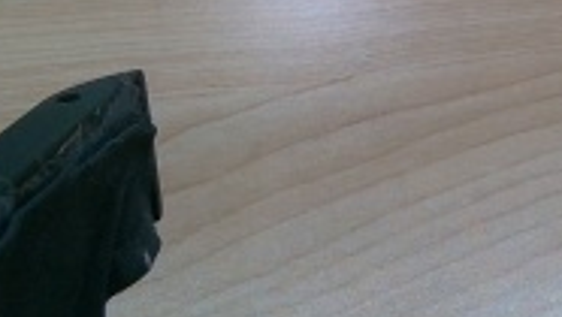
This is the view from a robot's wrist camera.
further back: the surface at (427, 230) or the surface at (137, 134) = The surface at (427, 230).
the surface at (98, 46) distance to camera = 16 centimetres.
estimated depth of the surface at (243, 273) = 13 centimetres.
the surface at (279, 131) distance from the surface at (503, 243) = 5 centimetres.
the surface at (481, 101) depth (from camera) = 16 centimetres.
